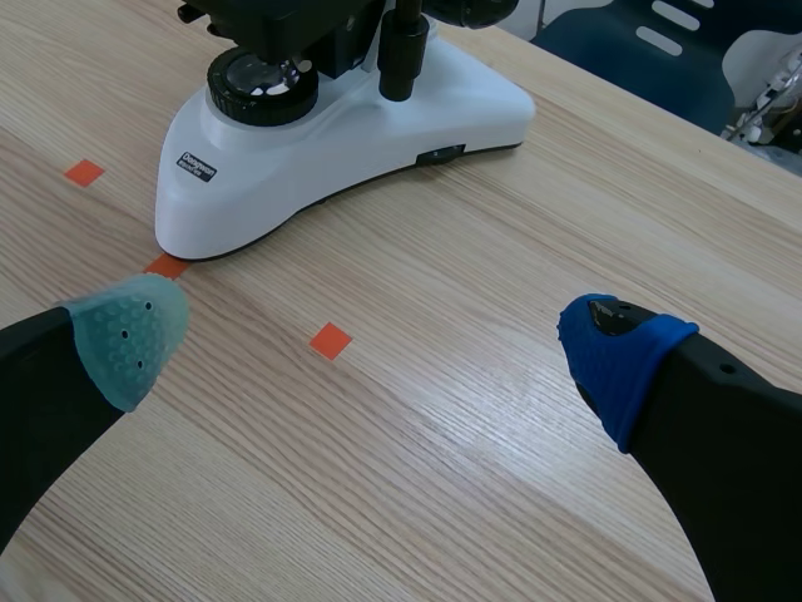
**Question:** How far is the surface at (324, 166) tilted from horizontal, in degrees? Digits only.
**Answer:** 87

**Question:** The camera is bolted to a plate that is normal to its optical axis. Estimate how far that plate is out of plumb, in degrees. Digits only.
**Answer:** 60

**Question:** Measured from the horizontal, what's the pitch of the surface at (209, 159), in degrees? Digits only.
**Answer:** 20

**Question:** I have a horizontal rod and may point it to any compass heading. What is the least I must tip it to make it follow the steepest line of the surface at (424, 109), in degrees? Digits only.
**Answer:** 26

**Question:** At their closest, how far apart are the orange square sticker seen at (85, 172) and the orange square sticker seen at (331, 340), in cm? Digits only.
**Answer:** 19.8

